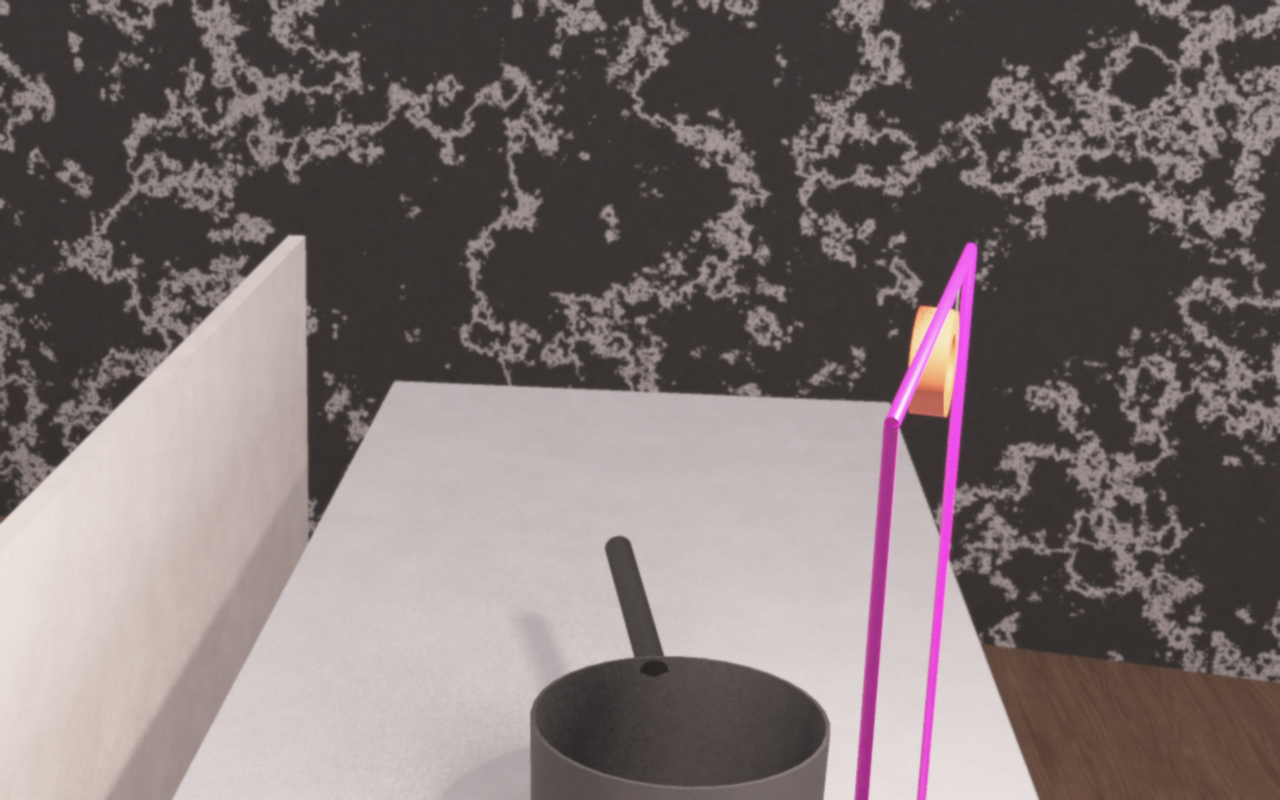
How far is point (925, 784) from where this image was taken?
1.15 m

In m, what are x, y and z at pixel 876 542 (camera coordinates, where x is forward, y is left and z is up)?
(0.743, -0.092, -0.056)

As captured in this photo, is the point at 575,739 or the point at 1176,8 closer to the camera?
the point at 575,739

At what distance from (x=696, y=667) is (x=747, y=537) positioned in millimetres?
578

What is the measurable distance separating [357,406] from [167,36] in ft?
2.87

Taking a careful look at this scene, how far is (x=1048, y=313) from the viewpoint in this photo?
371.3 cm

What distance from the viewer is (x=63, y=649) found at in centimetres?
147.3

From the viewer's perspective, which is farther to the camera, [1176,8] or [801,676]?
[1176,8]

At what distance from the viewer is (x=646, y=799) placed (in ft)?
3.86

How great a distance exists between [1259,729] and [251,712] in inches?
101.52

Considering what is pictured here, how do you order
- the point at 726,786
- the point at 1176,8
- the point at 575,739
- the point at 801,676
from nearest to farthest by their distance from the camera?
the point at 726,786 → the point at 575,739 → the point at 801,676 → the point at 1176,8

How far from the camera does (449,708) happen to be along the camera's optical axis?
152.7 centimetres

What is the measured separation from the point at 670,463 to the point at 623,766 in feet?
2.64

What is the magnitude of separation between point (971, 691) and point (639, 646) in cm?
36.2

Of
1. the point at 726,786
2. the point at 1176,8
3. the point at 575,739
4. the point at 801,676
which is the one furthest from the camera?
the point at 1176,8

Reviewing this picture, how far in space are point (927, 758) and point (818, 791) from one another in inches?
4.42

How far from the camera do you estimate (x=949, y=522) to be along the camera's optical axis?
110.6cm

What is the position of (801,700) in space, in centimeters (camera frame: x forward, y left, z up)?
(131.3, -11.1, -20.7)

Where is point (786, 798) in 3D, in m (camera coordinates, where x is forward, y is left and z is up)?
(1.201, -0.092, -0.251)

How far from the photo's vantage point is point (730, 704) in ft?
4.46

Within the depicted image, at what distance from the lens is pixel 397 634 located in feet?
5.46

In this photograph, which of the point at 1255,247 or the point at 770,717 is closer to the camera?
the point at 770,717

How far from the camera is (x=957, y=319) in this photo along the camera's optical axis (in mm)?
1017
